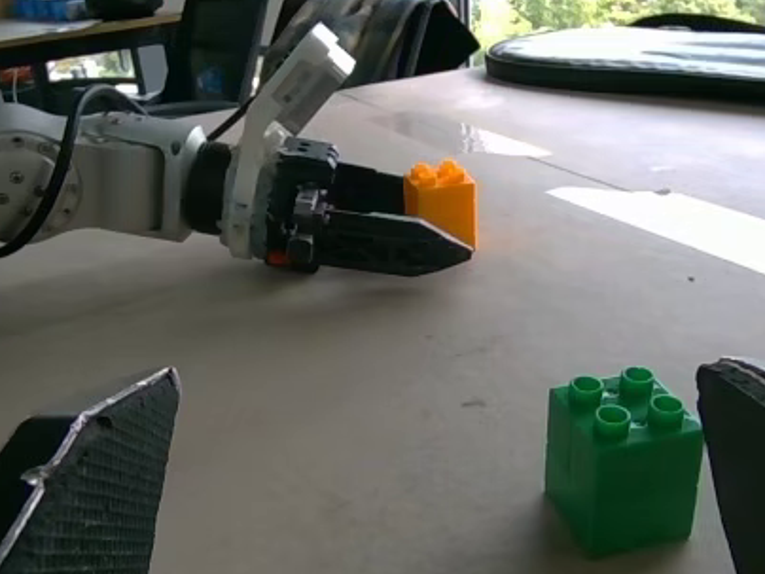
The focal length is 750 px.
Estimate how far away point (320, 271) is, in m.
0.38
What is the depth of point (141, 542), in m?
0.09
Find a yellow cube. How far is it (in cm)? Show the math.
Location: (442, 203)
Edge pixels: (404, 204), (476, 204)
Apparent size = 476 - 404 = 72 px
Real size ≈ 3.6 cm
Depth = focal length * real size / apparent size = 750 * 3.6 / 72 = 37.5 cm
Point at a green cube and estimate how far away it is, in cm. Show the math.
Location: (625, 463)
Edge pixels: (623, 370), (623, 552)
Apparent size = 552 - 370 = 182 px
Real size ≈ 5.0 cm
Depth = focal length * real size / apparent size = 750 * 5.0 / 182 = 20.6 cm
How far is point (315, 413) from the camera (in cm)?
27.2
